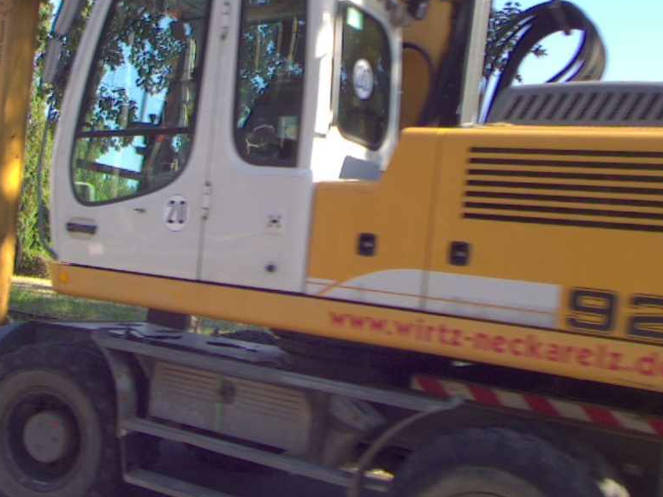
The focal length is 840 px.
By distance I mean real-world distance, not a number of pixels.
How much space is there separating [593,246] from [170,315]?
2.17 meters

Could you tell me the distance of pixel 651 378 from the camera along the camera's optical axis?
133 inches

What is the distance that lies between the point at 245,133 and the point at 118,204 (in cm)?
88

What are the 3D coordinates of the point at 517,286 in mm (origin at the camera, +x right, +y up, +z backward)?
(775, -160, -3631)

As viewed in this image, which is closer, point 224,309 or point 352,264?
point 352,264

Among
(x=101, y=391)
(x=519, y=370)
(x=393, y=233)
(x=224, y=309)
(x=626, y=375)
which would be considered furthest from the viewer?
(x=101, y=391)

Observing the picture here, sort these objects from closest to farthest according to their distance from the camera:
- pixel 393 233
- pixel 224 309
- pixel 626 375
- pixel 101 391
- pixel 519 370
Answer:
1. pixel 626 375
2. pixel 519 370
3. pixel 393 233
4. pixel 224 309
5. pixel 101 391

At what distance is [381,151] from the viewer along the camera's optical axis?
4706 mm

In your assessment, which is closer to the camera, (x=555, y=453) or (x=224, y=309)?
(x=555, y=453)

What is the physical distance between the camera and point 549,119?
13.1ft

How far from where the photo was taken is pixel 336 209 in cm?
405

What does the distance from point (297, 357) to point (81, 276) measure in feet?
4.36

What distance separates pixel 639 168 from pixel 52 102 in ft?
10.7

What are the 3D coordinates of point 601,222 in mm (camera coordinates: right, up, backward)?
(1075, 94, -3515)

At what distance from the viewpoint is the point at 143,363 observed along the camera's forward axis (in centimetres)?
442

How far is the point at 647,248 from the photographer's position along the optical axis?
345 centimetres

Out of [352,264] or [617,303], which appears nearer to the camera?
[617,303]

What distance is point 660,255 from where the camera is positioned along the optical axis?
11.2ft

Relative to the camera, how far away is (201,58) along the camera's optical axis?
433 cm

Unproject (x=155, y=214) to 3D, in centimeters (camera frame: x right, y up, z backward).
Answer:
(-96, 18, -454)

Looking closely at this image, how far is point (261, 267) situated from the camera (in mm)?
4231

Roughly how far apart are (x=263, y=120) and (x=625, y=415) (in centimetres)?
232

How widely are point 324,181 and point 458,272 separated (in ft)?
2.77
